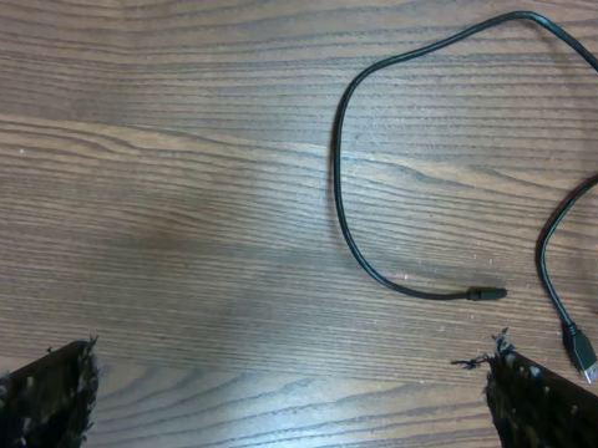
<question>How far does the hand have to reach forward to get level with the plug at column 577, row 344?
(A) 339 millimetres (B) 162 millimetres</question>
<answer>B</answer>
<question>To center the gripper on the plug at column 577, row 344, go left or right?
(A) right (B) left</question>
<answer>A</answer>
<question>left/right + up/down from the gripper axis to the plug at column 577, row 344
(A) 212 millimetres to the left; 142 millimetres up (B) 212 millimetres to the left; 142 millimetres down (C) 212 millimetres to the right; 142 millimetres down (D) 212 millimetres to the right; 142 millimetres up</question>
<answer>C</answer>
